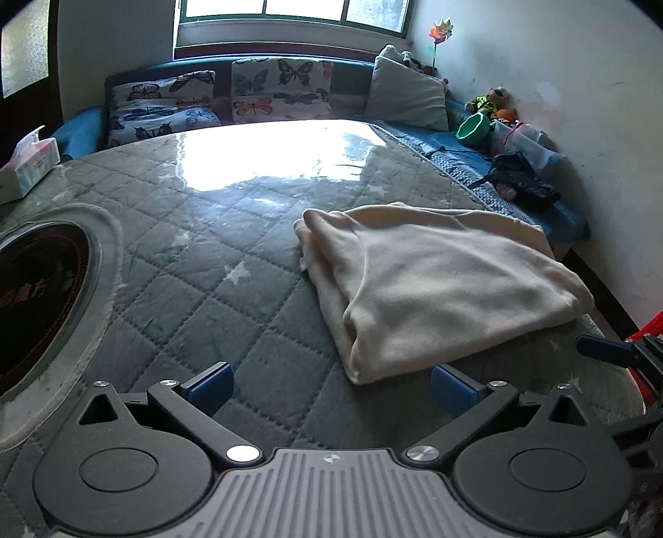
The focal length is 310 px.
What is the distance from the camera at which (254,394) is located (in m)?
0.171

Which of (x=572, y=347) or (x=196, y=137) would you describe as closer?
(x=572, y=347)

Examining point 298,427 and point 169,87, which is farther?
point 169,87

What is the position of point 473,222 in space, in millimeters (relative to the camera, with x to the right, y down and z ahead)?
(151, -74, 305)

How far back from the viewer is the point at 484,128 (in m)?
1.504

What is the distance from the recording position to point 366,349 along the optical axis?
17.4 cm

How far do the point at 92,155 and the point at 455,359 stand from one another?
0.609 metres

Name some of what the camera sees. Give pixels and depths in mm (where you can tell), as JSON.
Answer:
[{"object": "tabletop", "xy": [174, 215], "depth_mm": 278}, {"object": "tissue box", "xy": [29, 166]}, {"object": "cream garment", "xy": [439, 282], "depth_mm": 226}, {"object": "dark round inset", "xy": [37, 298]}]

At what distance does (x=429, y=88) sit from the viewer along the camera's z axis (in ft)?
5.662

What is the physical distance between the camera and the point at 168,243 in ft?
0.811

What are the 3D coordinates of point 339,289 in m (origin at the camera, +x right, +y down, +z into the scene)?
(0.004, -0.001, 0.224)

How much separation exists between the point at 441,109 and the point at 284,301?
215.1 cm

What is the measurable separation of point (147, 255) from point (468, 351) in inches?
10.62

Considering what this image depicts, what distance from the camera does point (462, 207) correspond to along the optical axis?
375 millimetres

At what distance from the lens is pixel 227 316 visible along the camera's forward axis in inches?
8.11

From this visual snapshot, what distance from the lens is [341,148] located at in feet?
1.471

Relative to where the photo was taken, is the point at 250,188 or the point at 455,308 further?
the point at 250,188

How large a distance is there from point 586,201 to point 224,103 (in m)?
2.135
